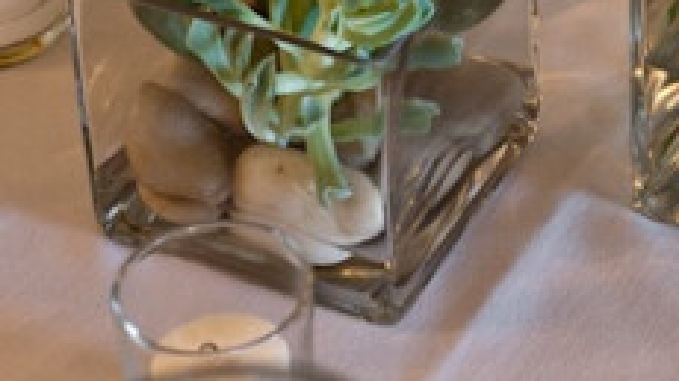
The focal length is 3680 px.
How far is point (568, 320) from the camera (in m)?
1.054
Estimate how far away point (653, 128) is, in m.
1.079
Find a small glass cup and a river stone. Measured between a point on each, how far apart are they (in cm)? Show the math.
Small glass cup: pixel (228, 338), depth ≈ 97.7 cm
River stone: pixel (302, 205), depth ≈ 104.3 cm
Gap in the image plane ≈ 3.0 cm
Depth gap = 104.3 − 97.7 = 6.6 cm
Total distance = √(gap in the image plane² + depth gap²) = √(3.0² + 6.6²) = 7.2 cm
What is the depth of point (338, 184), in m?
1.038
